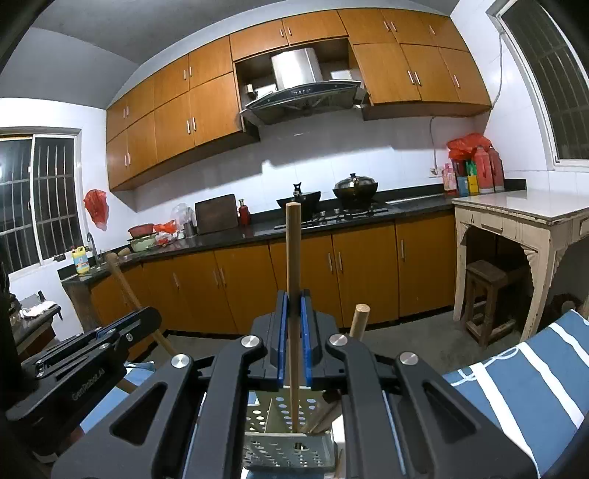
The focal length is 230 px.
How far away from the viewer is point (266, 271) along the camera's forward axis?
1.381 m

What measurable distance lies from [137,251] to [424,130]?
284.4 cm

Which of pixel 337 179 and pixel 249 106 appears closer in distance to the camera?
pixel 249 106

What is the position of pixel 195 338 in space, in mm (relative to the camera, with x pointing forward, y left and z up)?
(1625, 817, -819)

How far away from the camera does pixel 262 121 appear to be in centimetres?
162.1

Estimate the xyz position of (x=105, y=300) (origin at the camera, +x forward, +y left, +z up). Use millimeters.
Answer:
(1116, 1301, -421)

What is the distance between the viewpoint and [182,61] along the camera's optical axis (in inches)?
52.74

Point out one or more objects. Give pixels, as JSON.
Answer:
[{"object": "perforated metal utensil holder", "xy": [291, 435]}, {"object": "pale side table", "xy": [515, 214]}, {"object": "wooden stool", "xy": [485, 287]}]

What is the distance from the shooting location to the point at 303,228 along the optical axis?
1288mm

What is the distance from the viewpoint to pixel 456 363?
2.714 ft

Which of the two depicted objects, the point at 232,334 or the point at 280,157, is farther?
the point at 280,157

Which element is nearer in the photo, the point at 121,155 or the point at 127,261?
the point at 127,261

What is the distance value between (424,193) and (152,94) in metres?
2.540

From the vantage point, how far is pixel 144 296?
150.8 centimetres

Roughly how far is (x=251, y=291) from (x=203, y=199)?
103.5 cm

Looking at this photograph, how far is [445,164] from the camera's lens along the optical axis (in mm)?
1532

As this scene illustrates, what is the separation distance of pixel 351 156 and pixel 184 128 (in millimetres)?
1333

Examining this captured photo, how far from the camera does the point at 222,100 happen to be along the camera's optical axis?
138.5 centimetres
